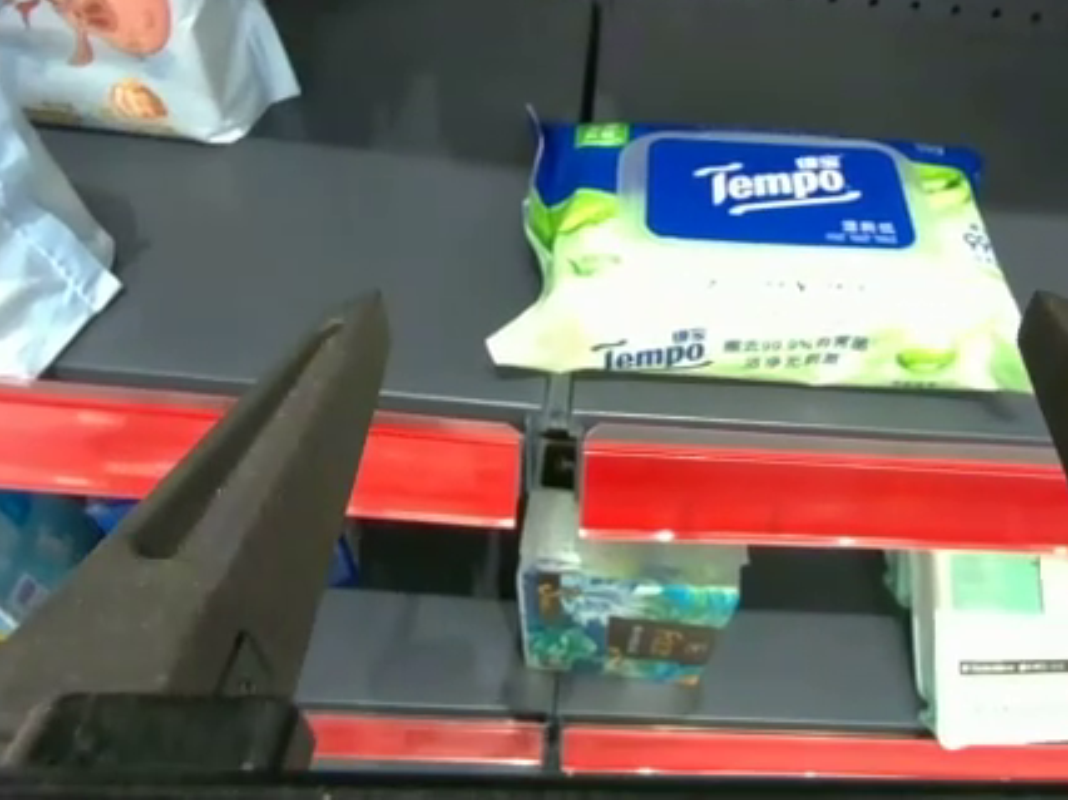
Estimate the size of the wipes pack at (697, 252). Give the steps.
Actual span: about 17.3 cm
Endpoints: (532, 245), (998, 267)
Apparent span = sqrt((998 - 532)^2 + (267 - 245)^2) = 467 px
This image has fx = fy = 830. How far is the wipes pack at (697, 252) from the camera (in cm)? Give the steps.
Distance = focal length * actual span / apparent span = 830 * 17.3 / 467 = 30.7 cm
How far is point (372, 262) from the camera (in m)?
0.338
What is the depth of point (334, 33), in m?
0.434
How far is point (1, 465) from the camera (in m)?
0.292
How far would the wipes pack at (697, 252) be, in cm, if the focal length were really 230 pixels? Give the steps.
Distance = focal length * actual span / apparent span = 230 * 17.3 / 467 = 8.5 cm
